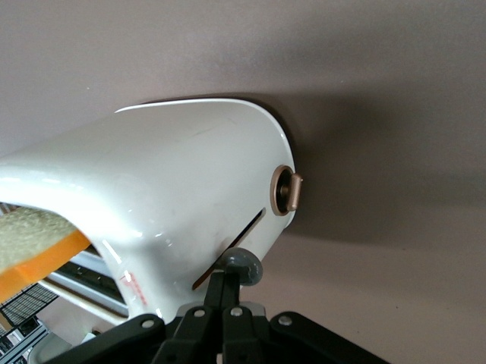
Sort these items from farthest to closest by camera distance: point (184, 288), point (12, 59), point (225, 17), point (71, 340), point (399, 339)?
point (71, 340), point (12, 59), point (399, 339), point (225, 17), point (184, 288)

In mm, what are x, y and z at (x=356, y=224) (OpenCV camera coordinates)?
(98, 38, 260)

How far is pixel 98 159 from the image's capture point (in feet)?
0.517

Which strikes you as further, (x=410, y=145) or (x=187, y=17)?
(x=187, y=17)

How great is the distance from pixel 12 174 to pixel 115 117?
8.9 cm

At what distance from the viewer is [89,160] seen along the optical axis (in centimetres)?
15.8

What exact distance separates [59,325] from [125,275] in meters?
1.311

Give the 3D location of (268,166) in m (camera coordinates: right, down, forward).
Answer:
(0.015, -0.011, 0.208)

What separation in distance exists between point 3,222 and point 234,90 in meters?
0.201

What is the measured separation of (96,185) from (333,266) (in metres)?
0.239

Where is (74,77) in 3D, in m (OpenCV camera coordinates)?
(-0.216, -0.132, 0.363)

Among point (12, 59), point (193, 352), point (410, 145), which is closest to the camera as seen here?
point (193, 352)

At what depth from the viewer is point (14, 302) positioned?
74.5cm

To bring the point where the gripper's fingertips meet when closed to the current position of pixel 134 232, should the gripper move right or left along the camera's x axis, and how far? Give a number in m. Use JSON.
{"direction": "left", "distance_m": 0.042}

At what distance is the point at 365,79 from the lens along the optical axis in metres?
0.203

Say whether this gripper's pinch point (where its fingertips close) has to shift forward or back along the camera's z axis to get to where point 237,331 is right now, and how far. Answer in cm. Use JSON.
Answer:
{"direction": "back", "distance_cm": 5.9}

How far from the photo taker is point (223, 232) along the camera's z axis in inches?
6.50

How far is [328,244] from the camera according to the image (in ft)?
0.941

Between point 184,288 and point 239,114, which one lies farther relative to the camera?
point 239,114

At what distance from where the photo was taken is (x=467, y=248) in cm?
22.2

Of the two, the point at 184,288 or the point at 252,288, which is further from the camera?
the point at 252,288

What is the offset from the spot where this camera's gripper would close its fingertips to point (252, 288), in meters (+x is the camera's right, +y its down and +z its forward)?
(0.018, 0.084, 0.226)

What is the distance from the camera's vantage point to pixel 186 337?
0.303 feet

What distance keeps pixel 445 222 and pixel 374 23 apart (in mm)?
154

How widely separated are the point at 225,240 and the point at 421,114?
0.156 metres

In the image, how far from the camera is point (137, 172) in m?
0.148

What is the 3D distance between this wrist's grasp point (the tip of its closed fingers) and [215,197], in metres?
0.046
